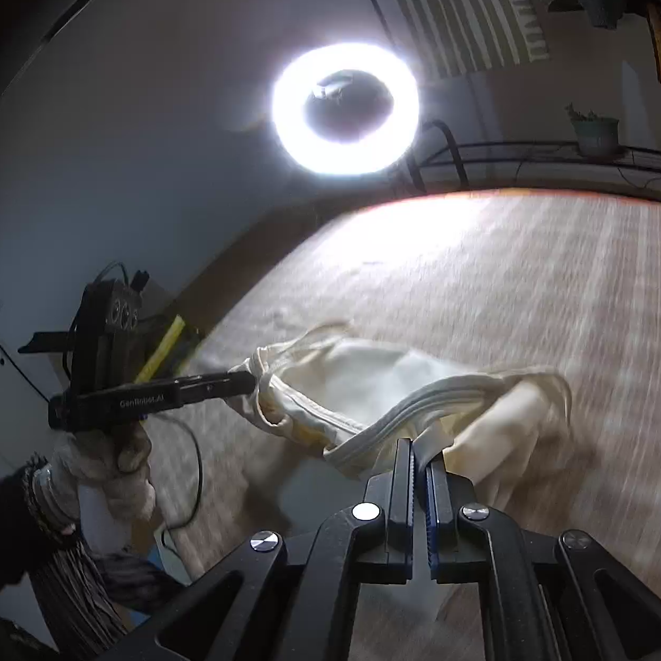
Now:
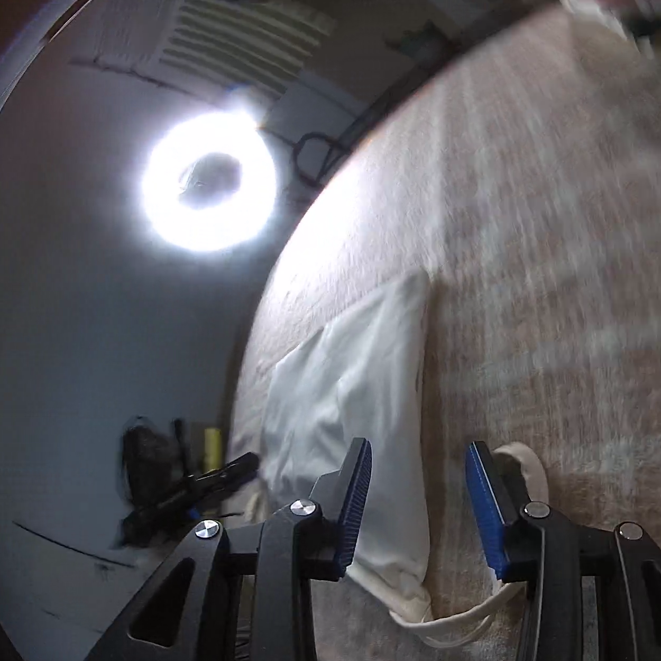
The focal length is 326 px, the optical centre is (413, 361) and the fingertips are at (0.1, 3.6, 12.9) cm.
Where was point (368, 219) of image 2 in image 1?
[496, 289]
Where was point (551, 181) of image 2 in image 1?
out of view
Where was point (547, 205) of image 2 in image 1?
out of view
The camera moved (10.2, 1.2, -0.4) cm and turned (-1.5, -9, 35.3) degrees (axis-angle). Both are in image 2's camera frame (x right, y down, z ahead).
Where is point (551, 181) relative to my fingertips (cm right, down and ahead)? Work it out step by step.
In image 1: out of view, so can't triangulate
Depth by eye ≈ 12.1 cm
Right of the camera ≈ 6.3 cm
Down from the camera ≈ -8.1 cm
Offset = (right, down, depth) - fingertips = (6.3, -8.1, 12.1) - (0.1, 3.6, 12.9) = (6.2, -11.7, -0.8) cm
Would the fingertips close on that exact spot? no
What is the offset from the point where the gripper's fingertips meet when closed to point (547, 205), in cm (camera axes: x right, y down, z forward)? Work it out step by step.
In image 1: out of view, so can't triangulate
Depth by eye ≈ 12.0 cm
Right of the camera ≈ 5.8 cm
Down from the camera ≈ -6.7 cm
Offset = (right, down, depth) - fingertips = (5.8, -6.7, 12.0) - (0.1, 3.6, 12.9) = (5.7, -10.3, -0.9) cm
Would the fingertips close on that exact spot? no
